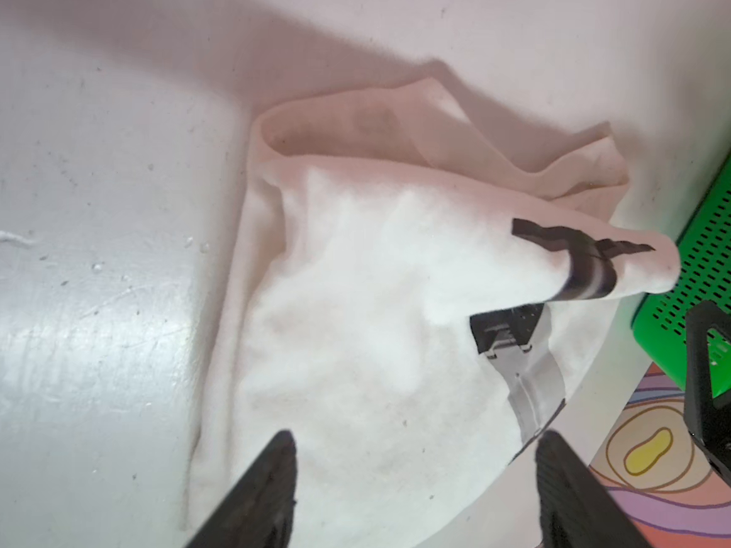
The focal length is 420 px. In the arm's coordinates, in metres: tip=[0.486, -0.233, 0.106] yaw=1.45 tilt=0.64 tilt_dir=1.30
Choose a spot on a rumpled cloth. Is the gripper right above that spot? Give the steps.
Rumpled cloth: at (366, 304)
Spot straight below the gripper: (295, 295)
Gap right in the picture: about 0.024 m
Gap up in the picture: about -0.016 m
Picture right, in the arm's axes = (cos(yaw), sin(yaw)) = (cos(1.45), sin(1.45)) = (0.121, 0.993)
Picture up, in the arm's axes = (-sin(yaw), cos(yaw)) = (-0.993, 0.121)
Move = gap right * picture right + gap up * picture up = 0.024 * (0.121, 0.993) + (-0.016) * (-0.993, 0.121) = (0.019, 0.022) m
New position = tip + move = (0.486, -0.233) + (0.019, 0.022) = (0.505, -0.211) m
Distance to move = sqrt(0.019^2 + 0.022^2) = 0.029 m
Lined up (within 0.02 m)? 0.029 >= 0.02, so no
